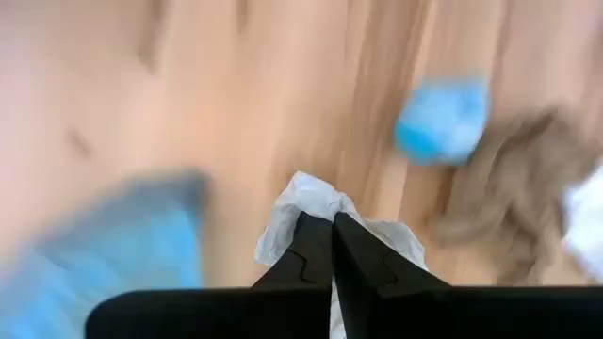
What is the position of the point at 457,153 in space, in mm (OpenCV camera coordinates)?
(91, -12, 179)

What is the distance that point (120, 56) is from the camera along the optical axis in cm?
20.9

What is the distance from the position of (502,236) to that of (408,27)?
5.98 inches

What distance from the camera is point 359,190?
0.206 m

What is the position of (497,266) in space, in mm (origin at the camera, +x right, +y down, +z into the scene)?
(128, 61, 200)

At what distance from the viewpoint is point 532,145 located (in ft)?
0.662

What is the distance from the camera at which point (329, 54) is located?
0.688ft

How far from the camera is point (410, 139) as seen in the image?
0.184m

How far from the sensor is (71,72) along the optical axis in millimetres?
208

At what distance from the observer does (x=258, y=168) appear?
0.206 m

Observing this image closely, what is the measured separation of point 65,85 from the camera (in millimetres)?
208

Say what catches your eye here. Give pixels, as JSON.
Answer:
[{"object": "small white scrap", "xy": [311, 203]}]

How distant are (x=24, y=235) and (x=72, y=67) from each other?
119 mm

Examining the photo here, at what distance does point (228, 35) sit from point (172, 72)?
4.6 centimetres

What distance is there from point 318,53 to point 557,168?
6.95 inches
